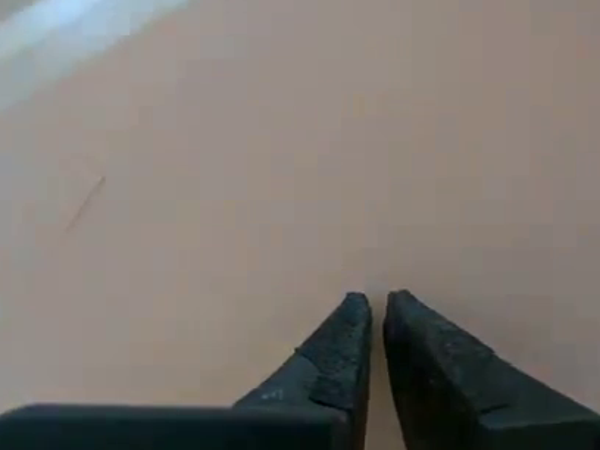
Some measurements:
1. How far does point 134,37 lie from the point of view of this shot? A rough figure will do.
About 14 cm
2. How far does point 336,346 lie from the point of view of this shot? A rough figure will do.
About 8 cm
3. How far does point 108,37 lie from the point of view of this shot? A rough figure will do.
About 14 cm
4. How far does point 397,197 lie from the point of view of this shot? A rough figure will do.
About 11 cm
